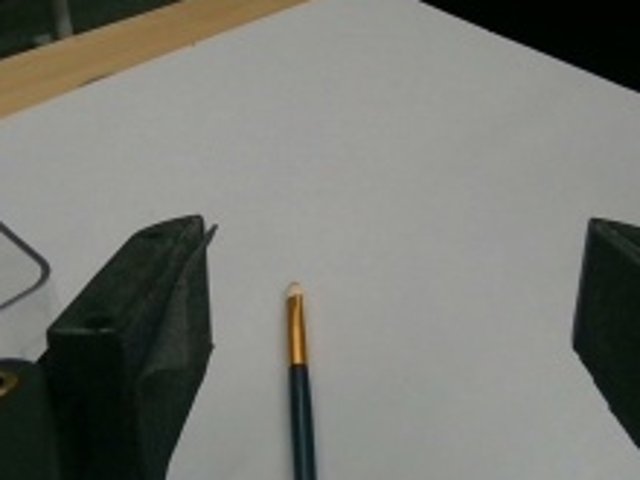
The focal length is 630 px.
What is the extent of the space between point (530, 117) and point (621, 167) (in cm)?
6.4

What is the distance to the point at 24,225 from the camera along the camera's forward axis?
0.30 meters

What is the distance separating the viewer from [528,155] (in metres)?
0.37

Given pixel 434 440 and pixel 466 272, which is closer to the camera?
pixel 434 440

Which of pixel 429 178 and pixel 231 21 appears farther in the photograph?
pixel 231 21

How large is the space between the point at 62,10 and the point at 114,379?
185.4 cm

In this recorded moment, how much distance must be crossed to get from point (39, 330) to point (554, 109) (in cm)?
35.4

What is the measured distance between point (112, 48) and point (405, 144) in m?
0.24

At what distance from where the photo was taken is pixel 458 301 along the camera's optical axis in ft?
0.93

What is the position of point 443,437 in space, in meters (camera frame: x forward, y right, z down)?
(0.231, 0.046, 0.073)

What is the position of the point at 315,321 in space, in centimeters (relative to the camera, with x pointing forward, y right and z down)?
(26.7, -0.2, 3.4)

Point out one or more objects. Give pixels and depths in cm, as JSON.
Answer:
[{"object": "paintbrush", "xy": [301, 420], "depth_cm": 22.6}]

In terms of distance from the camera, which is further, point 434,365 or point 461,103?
point 461,103

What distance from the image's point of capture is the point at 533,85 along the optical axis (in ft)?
1.41

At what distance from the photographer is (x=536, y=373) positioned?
256 millimetres

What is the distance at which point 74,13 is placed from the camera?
2031 mm

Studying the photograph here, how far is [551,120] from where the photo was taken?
40.1cm

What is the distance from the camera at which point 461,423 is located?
237 millimetres
